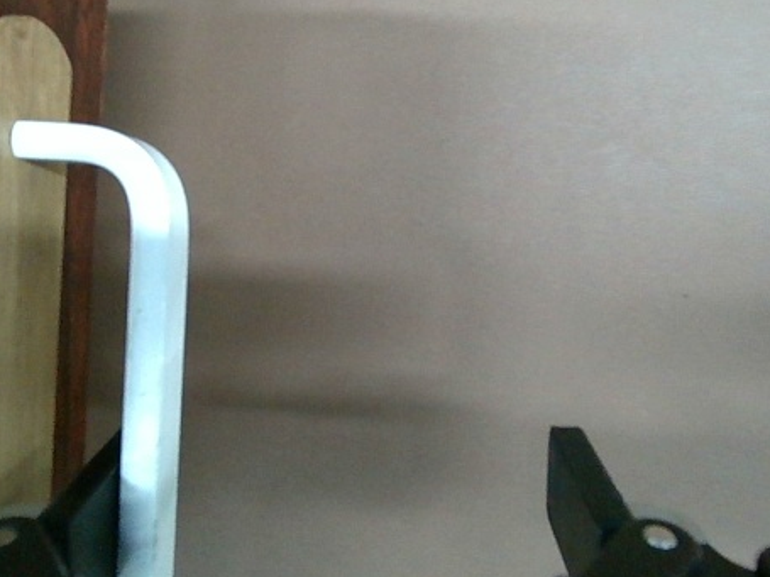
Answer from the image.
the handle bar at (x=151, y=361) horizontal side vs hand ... left
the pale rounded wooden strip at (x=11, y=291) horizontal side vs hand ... left
